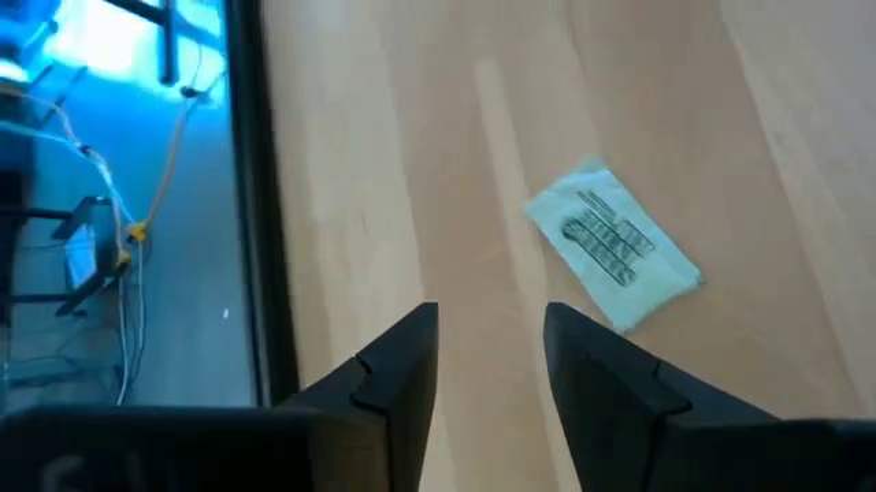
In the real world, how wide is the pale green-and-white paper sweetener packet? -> 3.2 cm
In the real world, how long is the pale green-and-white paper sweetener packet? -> 5.9 cm
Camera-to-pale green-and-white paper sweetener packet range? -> 15.7 cm
